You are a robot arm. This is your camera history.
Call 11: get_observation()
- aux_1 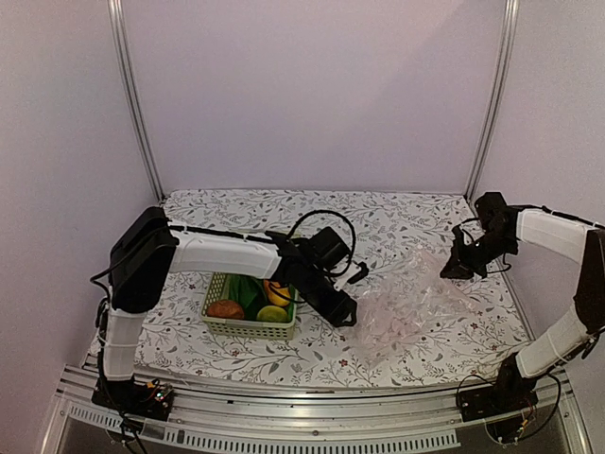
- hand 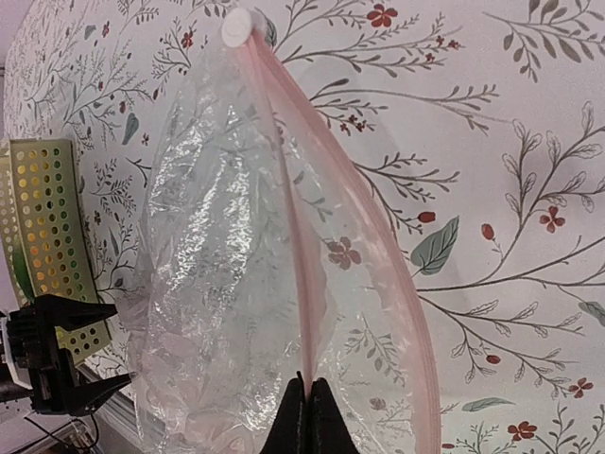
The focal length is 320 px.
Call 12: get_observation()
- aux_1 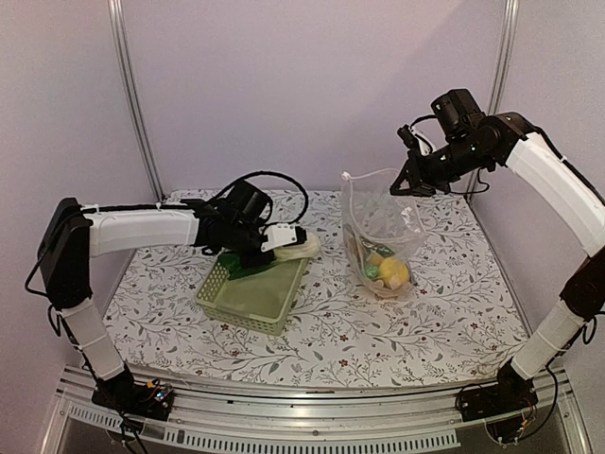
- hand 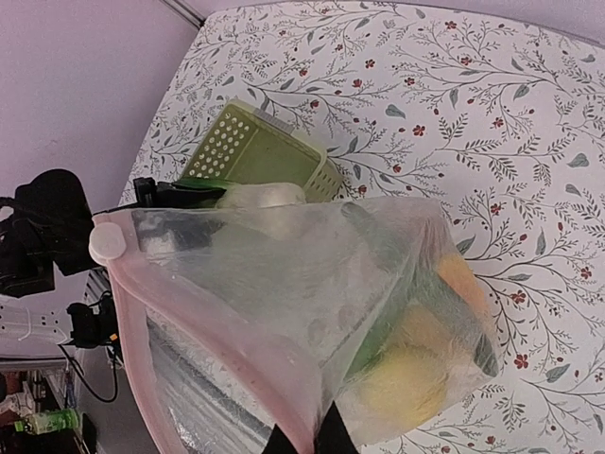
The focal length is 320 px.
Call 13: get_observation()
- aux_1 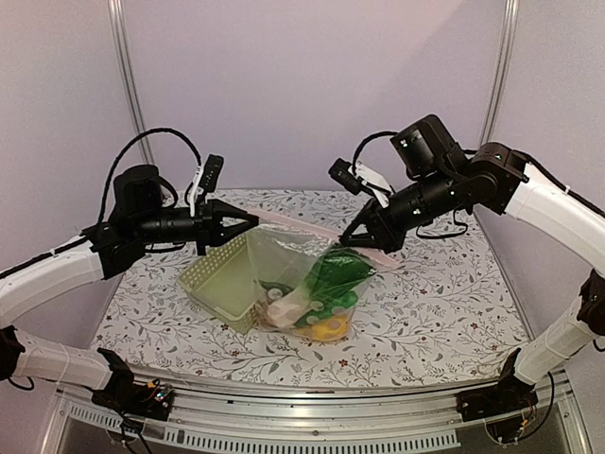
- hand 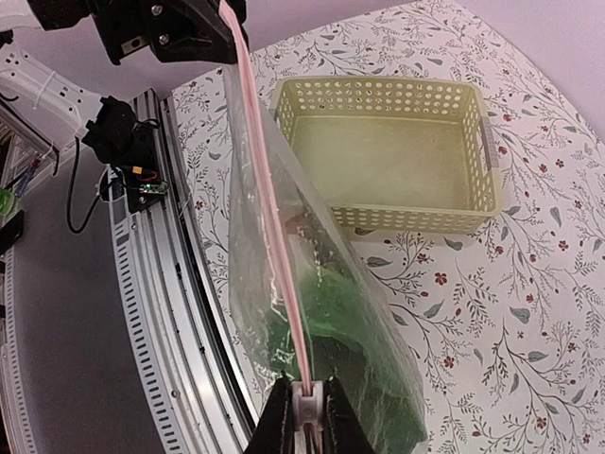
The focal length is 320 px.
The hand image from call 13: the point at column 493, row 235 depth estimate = 0.38 metres
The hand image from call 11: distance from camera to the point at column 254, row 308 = 0.21 metres
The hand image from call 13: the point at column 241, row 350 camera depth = 0.38 metres
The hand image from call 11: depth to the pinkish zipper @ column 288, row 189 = 0.18 metres
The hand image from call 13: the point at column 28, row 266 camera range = 0.51 metres
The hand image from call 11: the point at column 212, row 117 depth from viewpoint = 0.20 metres
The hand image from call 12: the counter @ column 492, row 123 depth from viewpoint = 0.35 metres
